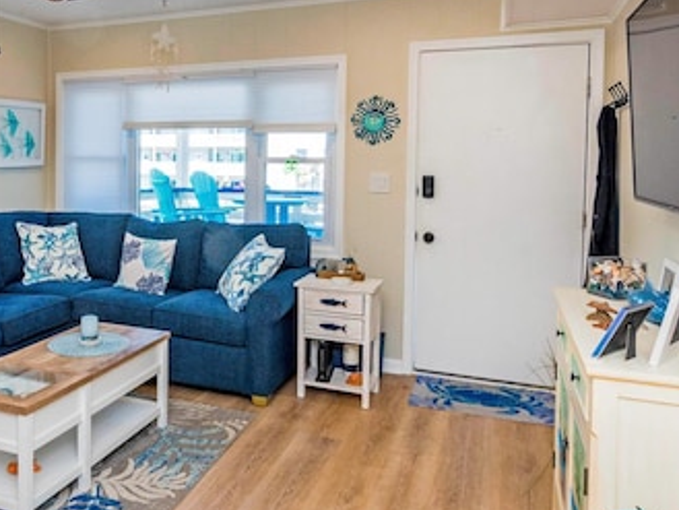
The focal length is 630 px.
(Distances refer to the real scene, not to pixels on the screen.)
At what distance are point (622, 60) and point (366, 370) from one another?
2094mm

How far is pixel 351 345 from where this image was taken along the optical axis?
3896 mm

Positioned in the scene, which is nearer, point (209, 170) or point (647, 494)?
point (647, 494)

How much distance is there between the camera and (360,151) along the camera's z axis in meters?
4.27

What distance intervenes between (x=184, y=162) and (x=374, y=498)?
9.51 feet

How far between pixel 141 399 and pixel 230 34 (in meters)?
2.61

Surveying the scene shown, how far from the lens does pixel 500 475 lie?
311cm

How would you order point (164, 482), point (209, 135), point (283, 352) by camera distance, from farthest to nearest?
point (209, 135)
point (283, 352)
point (164, 482)

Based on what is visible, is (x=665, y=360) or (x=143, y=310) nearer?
(x=665, y=360)

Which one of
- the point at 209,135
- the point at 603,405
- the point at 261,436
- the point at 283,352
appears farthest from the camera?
the point at 209,135

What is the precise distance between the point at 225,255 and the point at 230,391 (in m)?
0.94

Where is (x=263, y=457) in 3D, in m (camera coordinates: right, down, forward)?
(-0.38, 0.94, 3.06)

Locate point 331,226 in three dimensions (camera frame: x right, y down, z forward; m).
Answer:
(-0.08, -0.21, 4.47)

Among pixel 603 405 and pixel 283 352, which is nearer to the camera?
pixel 603 405

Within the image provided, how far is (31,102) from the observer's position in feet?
15.2

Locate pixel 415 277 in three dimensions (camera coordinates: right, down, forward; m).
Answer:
(0.46, 0.13, 4.32)

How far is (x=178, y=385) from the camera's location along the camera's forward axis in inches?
152

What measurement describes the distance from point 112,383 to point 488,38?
9.77 feet

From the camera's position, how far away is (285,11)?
14.0 feet

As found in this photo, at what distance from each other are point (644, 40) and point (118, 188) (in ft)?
12.7

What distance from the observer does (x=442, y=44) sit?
160 inches

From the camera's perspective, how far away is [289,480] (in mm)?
2878

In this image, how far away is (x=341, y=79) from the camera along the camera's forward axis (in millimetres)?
4234
